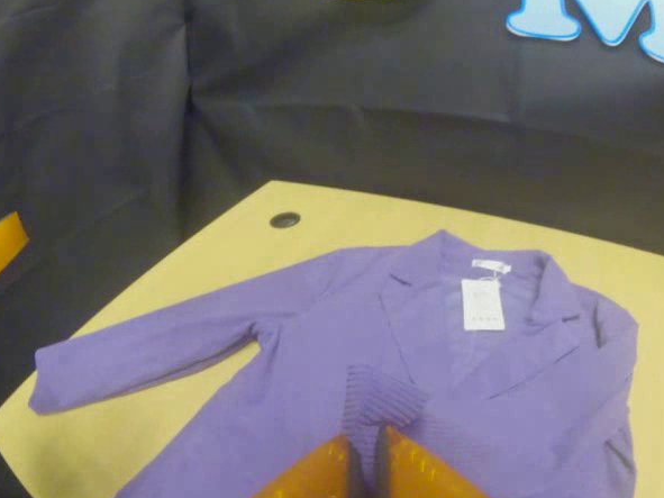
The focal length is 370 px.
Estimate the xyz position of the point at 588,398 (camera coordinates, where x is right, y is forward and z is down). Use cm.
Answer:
(22.7, 23.6, 14.9)

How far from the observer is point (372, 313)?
0.397 metres

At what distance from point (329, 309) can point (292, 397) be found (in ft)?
0.412

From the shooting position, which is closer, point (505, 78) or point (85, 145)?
point (505, 78)

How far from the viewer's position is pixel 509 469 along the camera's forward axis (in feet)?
0.663

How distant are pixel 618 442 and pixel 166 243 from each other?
1100 mm

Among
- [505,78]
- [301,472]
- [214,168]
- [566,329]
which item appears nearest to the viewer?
[301,472]

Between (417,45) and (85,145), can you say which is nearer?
(417,45)

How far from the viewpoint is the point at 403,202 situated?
25.16 inches

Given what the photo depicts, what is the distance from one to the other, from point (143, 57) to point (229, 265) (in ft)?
2.204

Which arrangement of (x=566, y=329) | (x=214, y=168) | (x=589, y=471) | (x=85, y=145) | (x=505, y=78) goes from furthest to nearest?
(x=214, y=168), (x=85, y=145), (x=505, y=78), (x=566, y=329), (x=589, y=471)

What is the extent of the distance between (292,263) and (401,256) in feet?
0.497

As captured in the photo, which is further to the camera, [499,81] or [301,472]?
[499,81]

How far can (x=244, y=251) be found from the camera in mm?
543

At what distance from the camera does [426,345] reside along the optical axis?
1.146 ft

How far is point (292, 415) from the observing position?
280 millimetres

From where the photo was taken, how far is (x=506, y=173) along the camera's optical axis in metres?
0.542

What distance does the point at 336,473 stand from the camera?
0.098 meters

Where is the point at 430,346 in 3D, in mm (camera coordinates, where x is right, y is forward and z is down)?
(101, 347, 114)

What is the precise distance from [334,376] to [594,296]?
32.9cm

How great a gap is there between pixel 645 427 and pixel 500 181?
48.1cm

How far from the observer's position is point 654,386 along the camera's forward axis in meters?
0.243

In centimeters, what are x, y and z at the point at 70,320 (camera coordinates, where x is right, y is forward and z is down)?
(-72.6, 77.8, 20.1)
